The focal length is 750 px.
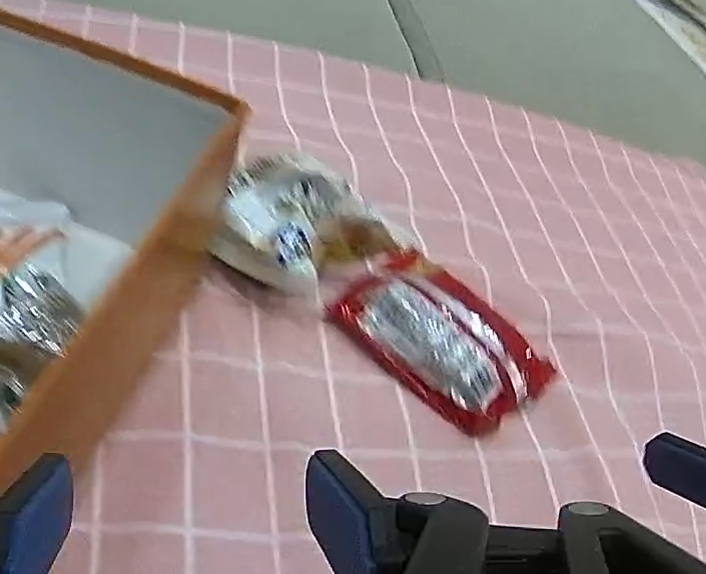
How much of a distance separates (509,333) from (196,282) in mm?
179

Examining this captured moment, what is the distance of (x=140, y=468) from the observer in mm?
310

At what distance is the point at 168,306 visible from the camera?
1.068ft

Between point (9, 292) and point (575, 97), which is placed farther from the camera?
point (575, 97)

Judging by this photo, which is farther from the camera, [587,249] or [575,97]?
[575,97]

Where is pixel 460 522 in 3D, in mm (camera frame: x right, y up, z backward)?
(16, -32, -100)

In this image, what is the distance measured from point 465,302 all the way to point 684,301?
0.798 ft

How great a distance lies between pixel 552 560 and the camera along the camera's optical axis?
3.70 inches

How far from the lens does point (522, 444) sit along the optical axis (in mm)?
399

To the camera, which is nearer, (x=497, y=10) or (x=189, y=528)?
(x=189, y=528)

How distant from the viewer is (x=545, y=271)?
512 mm

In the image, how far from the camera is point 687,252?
61.6 cm

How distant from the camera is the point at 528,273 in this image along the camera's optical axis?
1.655 ft

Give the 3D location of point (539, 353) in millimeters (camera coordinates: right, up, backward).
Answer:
(116, -40, -452)

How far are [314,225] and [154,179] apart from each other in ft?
0.290

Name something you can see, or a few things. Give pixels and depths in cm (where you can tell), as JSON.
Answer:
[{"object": "orange box", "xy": [146, 312]}, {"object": "pale snack bag", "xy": [290, 228], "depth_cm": 38.5}, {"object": "pink checked tablecloth", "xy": [536, 242], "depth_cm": 53.3}, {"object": "red wrapped snack", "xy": [439, 348], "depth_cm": 39.5}]

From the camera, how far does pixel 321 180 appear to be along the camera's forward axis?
39.8 centimetres

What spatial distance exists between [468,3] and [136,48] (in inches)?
17.72
